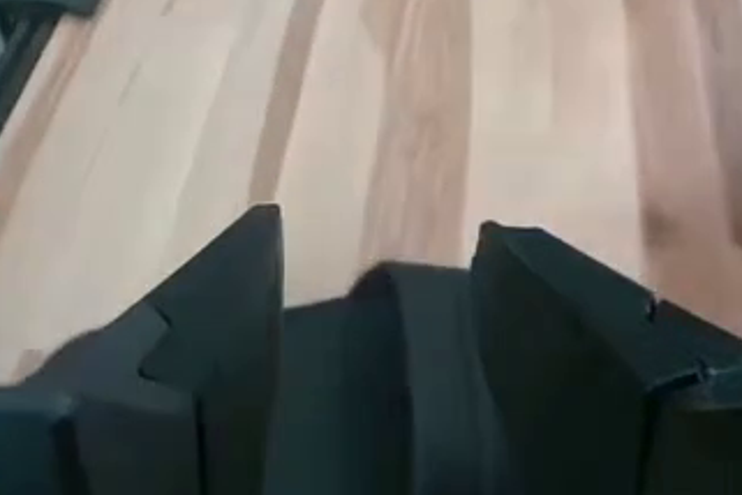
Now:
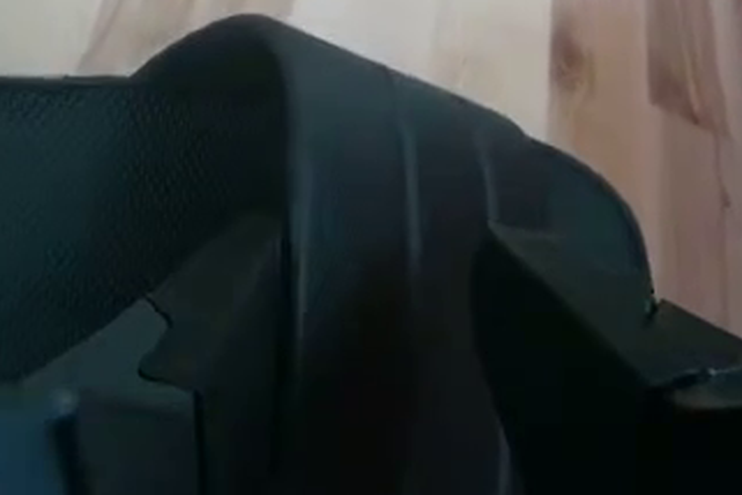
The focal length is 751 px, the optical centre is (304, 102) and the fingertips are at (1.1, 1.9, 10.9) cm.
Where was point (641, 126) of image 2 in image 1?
[726, 265]
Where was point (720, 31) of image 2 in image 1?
out of view
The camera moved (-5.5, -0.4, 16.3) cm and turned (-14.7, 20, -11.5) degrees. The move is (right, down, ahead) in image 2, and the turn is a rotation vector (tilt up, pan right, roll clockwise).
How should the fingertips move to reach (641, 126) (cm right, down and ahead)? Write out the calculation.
Match in image 1: (726, 265)
Lens distortion: small
With the camera's turn undone = (726, 265) rotated by (14.7, -20, 11.5) degrees = (405, 107)
Parallax in x = 405 - 641 = -236 px
Pixels from centre = 405 - 304 = 101 px
Depth = (focal length × move right - pixels from centre × move ahead) / parallax = (751 × (-5.5) - 101 × 16.3) / (-236) = (-4130.5 - 1646.3) / (-236) = -5776.8 / (-236) = 24.5 cm
Right of the camera = (x - centre x) × depth / focal length = (641 - 304) × 24.5 / 751 = 11.0 cm
Down from the camera = (y - centre y) × depth / focal length = (126 - 102) × 24.5 / 751 = 0.8 cm
From the fingertips = (right, down, depth) - fingertips = (11.0, 0.8, 24.5) - (1.1, 1.9, 10.9) = (9.9, -1.1, 13.6) cm
Is that point where the fingertips would close? no
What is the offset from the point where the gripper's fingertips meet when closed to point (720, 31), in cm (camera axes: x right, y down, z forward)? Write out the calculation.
Match in image 1: out of view, so can't triangulate
Depth ≈ 28.5 cm
Right of the camera = (x - centre x) × depth / focal length = (720 - 304) × 28.5 / 751 = 15.8 cm
Down from the camera = (y - centre y) × depth / focal length = (31 - 102) × 28.5 / 751 = -2.7 cm
From the fingertips = (right, down, depth) - fingertips = (15.8, -2.7, 28.5) - (1.1, 1.9, 10.9) = (14.7, -4.6, 17.6) cm
Is that point where the fingertips would close? no
